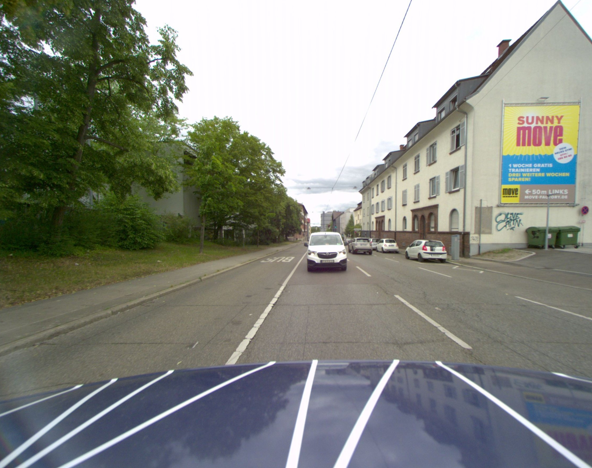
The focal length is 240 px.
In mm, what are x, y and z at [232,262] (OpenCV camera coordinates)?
(-3894, 1797, 15601)

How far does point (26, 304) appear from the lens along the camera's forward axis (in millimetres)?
5878

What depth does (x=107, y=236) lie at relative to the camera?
12.0 metres

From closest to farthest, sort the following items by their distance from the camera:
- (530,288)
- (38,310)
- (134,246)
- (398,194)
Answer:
(38,310), (530,288), (134,246), (398,194)

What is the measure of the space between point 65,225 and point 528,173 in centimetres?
2533

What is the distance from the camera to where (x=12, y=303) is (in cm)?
585

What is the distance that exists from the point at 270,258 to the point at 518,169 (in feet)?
60.8

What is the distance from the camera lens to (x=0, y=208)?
7728mm

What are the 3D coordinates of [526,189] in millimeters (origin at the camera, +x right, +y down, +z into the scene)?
(15432, -2971, 14861)

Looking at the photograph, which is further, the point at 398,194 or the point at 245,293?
the point at 398,194

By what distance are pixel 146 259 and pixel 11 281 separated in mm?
5354

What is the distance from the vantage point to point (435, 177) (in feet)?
67.4

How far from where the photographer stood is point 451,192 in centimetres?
1807

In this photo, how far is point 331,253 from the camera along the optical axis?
35.7 ft

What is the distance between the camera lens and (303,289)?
7859 millimetres

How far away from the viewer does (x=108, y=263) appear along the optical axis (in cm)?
1066

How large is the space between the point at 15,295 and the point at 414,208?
1088 inches

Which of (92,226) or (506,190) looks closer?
(92,226)

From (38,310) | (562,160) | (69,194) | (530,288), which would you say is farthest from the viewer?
(562,160)

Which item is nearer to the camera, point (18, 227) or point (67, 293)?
point (67, 293)

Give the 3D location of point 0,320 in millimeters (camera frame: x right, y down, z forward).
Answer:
(-5601, 1666, 5060)

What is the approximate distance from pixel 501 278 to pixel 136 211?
60.6 ft

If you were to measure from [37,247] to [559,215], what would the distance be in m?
27.5
